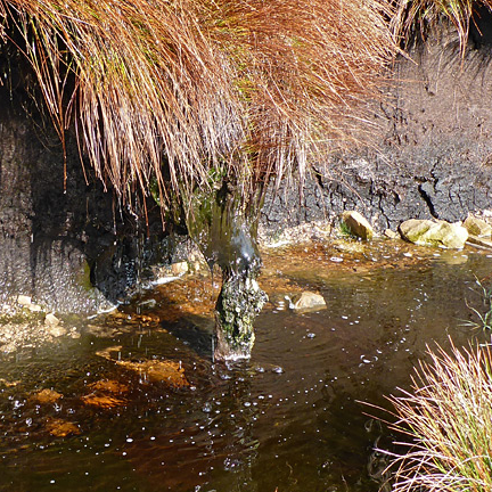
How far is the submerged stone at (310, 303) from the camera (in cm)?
478.1
